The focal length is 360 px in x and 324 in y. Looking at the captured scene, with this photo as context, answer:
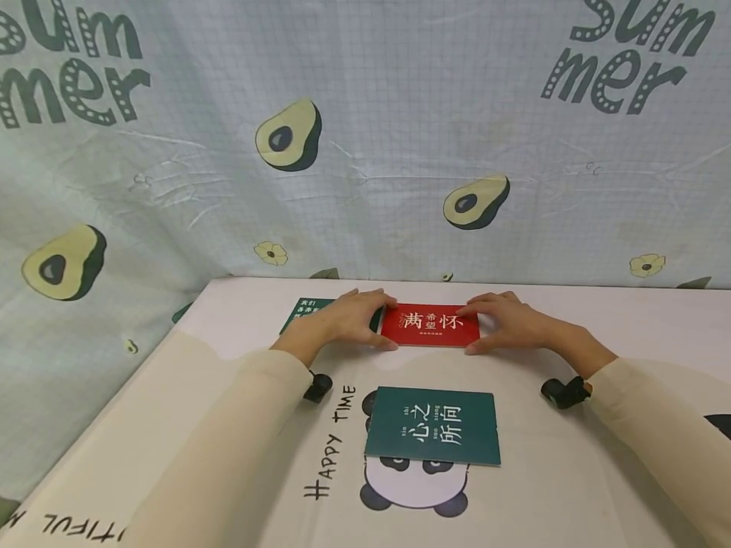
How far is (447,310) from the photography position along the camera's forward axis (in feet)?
1.821

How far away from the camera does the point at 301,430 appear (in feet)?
1.387

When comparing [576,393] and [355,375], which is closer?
[576,393]

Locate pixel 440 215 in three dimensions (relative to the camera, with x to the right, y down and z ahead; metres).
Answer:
(0.115, -0.099, 0.546)

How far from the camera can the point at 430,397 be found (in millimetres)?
437

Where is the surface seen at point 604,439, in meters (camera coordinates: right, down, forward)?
(0.258, 0.199, 0.367)

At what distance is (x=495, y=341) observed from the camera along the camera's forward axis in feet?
1.473

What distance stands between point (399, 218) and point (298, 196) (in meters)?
0.151

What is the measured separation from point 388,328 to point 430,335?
0.063m

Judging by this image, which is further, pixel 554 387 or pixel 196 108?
pixel 196 108

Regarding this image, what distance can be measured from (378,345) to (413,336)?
5.9 cm

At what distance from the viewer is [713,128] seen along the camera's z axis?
398 millimetres

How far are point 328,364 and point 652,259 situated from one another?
52.2 centimetres

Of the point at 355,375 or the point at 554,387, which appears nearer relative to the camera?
the point at 554,387

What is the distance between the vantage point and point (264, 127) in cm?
48.2

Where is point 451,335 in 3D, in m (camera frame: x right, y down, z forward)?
(0.123, 0.099, 0.513)

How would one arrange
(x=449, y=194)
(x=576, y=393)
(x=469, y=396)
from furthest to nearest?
(x=449, y=194) > (x=469, y=396) > (x=576, y=393)

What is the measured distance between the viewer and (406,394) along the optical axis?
1.450 ft

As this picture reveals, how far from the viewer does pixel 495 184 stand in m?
0.499

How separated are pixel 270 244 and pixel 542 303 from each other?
1885mm

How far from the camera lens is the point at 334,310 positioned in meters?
0.468

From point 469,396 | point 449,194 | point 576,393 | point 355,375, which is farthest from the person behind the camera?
point 449,194

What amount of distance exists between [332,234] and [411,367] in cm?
25.7
